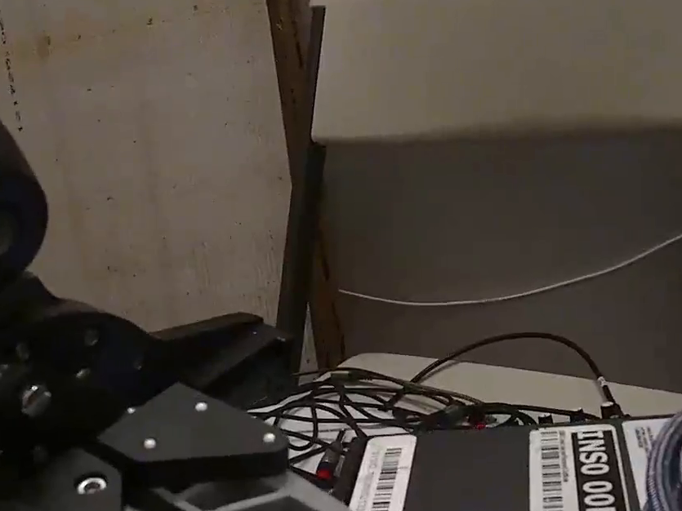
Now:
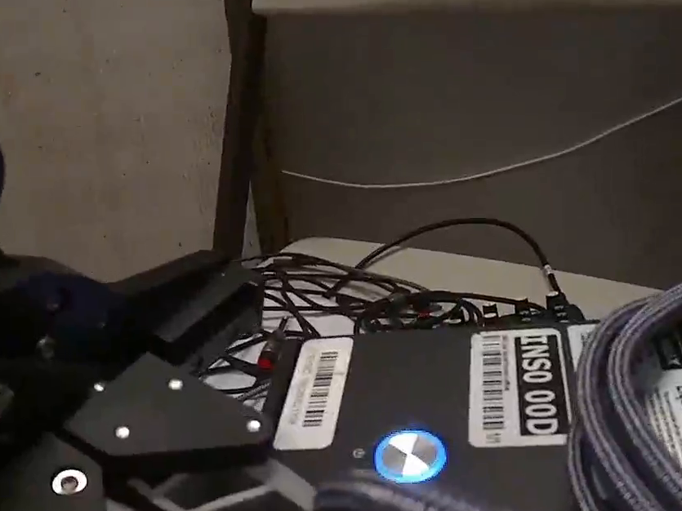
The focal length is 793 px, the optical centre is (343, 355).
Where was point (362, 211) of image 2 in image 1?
[417, 328]
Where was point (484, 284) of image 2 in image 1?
[538, 396]
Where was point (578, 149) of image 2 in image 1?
[626, 266]
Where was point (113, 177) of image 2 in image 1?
[177, 296]
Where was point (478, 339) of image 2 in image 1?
[536, 435]
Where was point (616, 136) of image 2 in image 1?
[663, 252]
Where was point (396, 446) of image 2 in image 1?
out of view
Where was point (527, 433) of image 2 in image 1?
out of view
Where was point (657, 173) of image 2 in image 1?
out of view
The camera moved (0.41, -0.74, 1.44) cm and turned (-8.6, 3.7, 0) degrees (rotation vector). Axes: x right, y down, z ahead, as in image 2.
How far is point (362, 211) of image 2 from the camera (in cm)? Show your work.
Match in image 1: (417, 328)
Lens distortion: small
Without the rotation = (417, 328) rotated by (8.6, -3.7, 0) degrees = (366, 208)
Shift in x = 366 - 362 = 4 px, too small to triangulate
Estimated depth ≈ 108.7 cm
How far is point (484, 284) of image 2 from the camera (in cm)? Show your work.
Match in image 1: (538, 396)
Lens distortion: small
Without the rotation = (538, 396) rotated by (8.6, -3.7, 0) degrees = (485, 277)
Shift in y = 277 - 284 = -7 px, too small to triangulate
Estimated depth ≈ 71.9 cm
